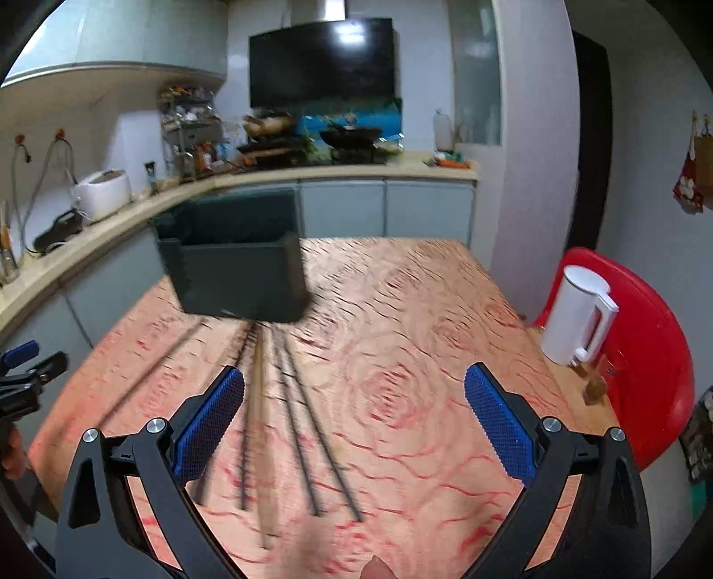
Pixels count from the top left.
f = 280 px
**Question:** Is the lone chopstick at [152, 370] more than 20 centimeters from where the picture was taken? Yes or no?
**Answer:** Yes.

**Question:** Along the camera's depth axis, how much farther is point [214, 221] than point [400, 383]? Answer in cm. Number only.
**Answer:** 6.7

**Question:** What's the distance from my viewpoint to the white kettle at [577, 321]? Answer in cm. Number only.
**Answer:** 47.7

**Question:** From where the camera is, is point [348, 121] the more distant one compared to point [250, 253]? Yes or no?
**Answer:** Yes.

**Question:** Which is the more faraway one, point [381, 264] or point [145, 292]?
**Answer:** point [145, 292]

